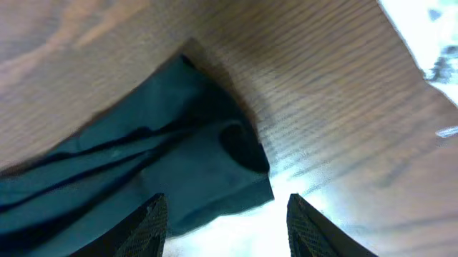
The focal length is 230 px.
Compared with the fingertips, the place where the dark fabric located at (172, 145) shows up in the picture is higher.
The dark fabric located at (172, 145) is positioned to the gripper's left.
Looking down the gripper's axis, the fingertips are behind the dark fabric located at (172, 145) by 2.9 inches.
